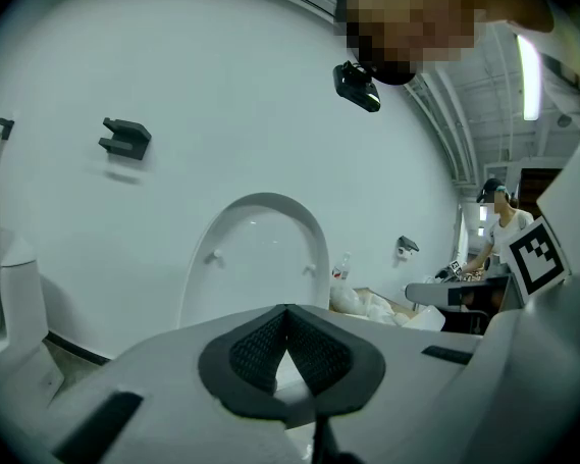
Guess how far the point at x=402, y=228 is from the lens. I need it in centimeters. 108.2 centimeters
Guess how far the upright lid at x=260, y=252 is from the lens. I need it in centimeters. 36.0 centimeters
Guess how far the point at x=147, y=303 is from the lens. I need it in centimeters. 42.8 centimeters
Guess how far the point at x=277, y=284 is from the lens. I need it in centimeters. 38.2 centimeters
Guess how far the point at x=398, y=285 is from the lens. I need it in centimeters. 115.3 centimeters
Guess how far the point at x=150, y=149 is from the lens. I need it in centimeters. 38.9 centimeters
